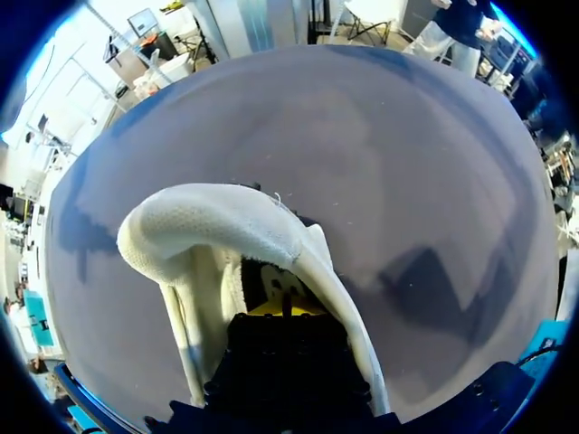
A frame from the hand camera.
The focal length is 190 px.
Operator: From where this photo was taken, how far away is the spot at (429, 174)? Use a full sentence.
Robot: The camera sees the spot at (429, 174) at a depth of 14.8 cm.
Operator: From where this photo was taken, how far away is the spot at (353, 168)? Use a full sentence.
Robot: The camera sees the spot at (353, 168) at a depth of 15.6 cm.
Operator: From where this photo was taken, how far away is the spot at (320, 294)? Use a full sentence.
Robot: The camera sees the spot at (320, 294) at a depth of 8.0 cm.
